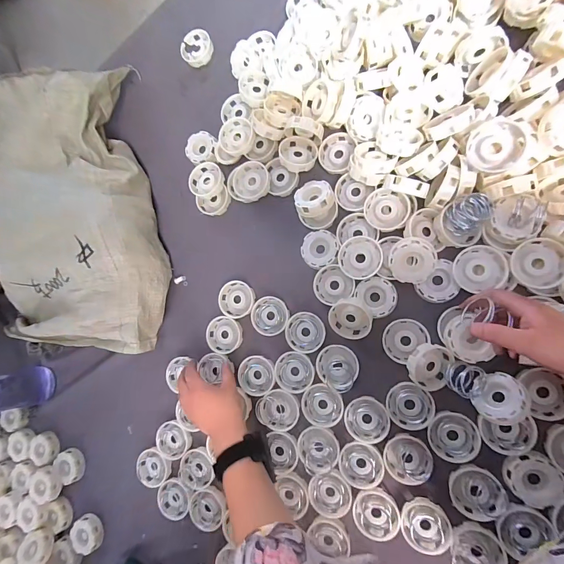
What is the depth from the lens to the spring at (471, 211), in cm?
41.6
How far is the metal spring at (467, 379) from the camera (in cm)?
41.2
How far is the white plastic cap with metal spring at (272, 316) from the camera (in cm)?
50.9
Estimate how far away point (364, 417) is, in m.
0.45
